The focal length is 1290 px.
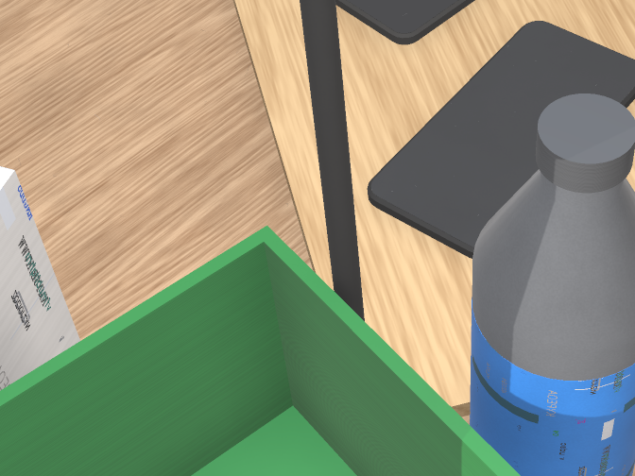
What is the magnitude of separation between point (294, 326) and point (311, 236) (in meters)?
0.124

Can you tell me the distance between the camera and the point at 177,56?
2.466 ft

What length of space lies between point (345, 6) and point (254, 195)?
138mm

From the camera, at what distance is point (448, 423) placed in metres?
0.440

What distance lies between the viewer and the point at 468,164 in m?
0.653

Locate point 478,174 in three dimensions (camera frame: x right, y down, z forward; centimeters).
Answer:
(8.1, -3.2, 64.8)

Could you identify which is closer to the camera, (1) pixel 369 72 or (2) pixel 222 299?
(2) pixel 222 299

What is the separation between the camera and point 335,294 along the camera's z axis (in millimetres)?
480

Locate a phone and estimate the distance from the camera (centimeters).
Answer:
[495, 132], 66.6 centimeters

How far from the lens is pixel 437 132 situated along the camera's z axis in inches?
26.34

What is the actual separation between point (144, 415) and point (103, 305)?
130mm

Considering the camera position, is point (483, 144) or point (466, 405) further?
point (483, 144)

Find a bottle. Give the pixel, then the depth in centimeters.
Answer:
[569, 302], 41.4 centimeters

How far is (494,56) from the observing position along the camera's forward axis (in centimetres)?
70.3

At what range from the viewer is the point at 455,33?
2.393 ft

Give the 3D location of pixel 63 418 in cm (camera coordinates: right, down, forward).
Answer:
(-9.5, 6.8, 48.8)

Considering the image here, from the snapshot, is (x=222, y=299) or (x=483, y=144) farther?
(x=483, y=144)

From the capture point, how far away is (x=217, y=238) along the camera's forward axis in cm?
66.0

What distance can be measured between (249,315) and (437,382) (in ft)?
0.344
